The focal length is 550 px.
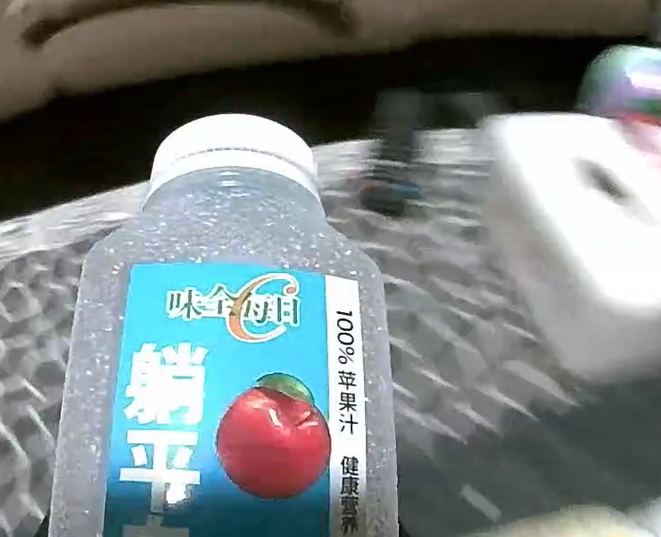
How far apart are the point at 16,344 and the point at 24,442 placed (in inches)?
3.24

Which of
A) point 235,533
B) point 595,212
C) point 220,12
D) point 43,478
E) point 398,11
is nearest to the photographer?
point 235,533

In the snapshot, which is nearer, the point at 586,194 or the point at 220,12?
the point at 586,194

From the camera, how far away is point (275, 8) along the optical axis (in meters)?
0.80

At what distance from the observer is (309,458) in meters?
0.08

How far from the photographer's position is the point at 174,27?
2.534 feet

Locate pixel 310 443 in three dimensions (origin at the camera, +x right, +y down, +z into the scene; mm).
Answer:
(-3, 27, 81)

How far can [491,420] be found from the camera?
12.52 inches

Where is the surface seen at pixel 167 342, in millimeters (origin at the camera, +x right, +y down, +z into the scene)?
(-26, 12, 86)

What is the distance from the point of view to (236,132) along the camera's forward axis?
13.2 cm

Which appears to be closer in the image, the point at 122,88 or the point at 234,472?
the point at 234,472

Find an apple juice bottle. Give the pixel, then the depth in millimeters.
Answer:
(224, 510), 74 millimeters

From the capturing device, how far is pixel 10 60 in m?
0.75

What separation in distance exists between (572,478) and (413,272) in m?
0.18

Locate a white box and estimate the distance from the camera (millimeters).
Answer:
(616, 251), 289 millimeters

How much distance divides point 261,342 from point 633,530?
0.989 ft

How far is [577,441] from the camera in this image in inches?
12.17

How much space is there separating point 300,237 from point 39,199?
100.0 cm

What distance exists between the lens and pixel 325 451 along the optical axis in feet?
0.27
